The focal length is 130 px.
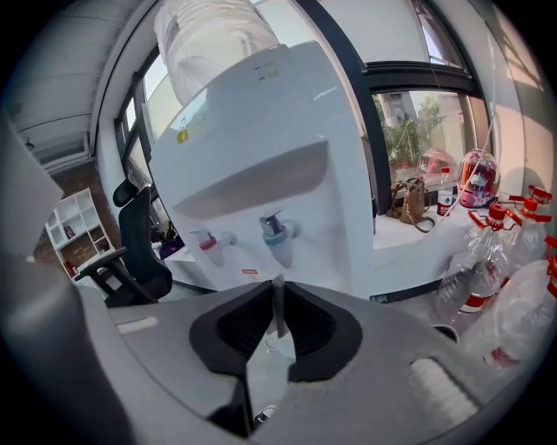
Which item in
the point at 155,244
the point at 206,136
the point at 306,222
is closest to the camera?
the point at 206,136

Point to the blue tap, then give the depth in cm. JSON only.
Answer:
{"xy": [277, 237], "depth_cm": 11.9}

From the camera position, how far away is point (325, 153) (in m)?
0.094

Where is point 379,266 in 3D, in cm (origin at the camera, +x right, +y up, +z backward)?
(40.1, -18.1, -43.1)

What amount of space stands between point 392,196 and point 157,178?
83.9 centimetres

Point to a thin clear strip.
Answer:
[276, 312]

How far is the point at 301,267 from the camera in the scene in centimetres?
19.0

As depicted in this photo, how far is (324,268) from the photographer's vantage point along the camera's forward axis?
0.179 metres

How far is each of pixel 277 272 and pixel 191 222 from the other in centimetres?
16.5

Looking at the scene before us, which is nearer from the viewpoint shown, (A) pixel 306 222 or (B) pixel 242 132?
(B) pixel 242 132

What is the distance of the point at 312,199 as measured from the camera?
141 millimetres

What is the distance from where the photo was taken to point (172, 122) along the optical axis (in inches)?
4.41

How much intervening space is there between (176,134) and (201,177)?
2.63 inches

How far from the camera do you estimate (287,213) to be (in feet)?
0.525

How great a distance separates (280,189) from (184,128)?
13.3 cm

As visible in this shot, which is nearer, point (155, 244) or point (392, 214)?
point (392, 214)

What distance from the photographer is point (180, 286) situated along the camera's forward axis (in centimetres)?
110.4

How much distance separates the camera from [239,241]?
0.205 meters

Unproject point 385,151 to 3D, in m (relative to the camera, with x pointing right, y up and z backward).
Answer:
(0.475, 0.306, -0.448)
